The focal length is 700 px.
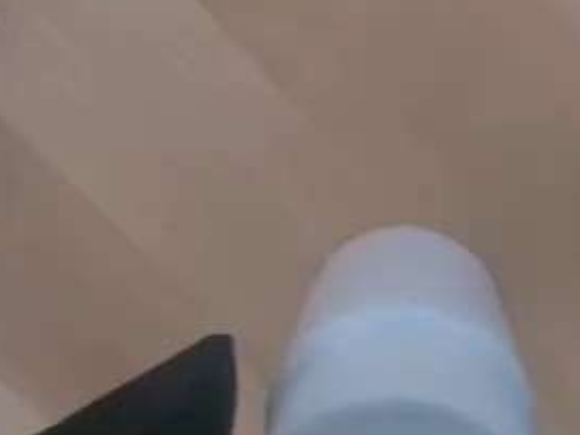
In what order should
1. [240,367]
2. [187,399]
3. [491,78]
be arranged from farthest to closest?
[240,367] → [491,78] → [187,399]

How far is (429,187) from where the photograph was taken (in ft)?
0.458

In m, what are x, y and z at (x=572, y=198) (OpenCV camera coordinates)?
(0.057, -0.004, 0.135)

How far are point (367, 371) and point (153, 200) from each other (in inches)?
3.20

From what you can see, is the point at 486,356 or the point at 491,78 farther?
the point at 491,78

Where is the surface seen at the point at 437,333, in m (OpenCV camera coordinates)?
(0.020, 0.016, 0.091)

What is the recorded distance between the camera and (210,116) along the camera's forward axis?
145mm

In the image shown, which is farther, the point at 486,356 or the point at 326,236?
the point at 326,236

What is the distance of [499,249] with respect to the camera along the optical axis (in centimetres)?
13.9

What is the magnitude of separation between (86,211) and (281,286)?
45mm

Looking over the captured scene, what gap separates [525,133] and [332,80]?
0.040 meters

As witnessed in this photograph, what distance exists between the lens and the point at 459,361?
85 millimetres

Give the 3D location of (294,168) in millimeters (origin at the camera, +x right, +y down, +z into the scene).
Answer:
(1, -10, 144)

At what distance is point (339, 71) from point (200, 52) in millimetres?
28

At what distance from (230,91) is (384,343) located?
0.072 m

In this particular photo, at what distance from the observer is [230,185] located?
0.147m

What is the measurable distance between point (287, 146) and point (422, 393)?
0.077m

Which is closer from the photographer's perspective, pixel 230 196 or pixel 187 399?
pixel 187 399

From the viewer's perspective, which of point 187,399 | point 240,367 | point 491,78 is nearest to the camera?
point 187,399

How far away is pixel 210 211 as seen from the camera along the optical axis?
0.487ft

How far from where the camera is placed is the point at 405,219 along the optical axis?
14.2 cm

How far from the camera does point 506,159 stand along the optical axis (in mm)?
136

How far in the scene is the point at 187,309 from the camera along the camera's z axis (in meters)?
0.154
